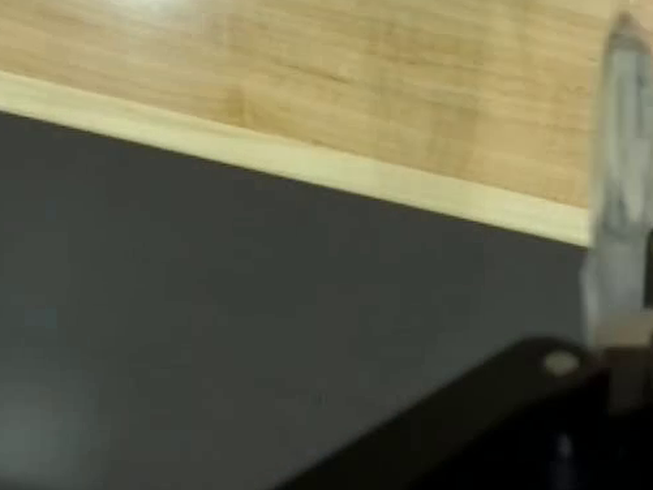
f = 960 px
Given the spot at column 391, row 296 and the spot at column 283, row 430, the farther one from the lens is the spot at column 283, row 430.
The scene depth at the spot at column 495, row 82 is 1.1 feet.
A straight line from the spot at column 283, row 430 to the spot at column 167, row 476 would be 1.1 feet long.
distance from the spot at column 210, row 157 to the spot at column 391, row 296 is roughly 4.5 feet
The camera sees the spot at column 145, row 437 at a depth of 7.2 feet.
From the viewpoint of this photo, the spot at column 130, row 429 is 7.2 feet away.
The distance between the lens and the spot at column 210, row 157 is 1.3 feet.
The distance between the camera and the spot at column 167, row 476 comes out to 7.4 feet.
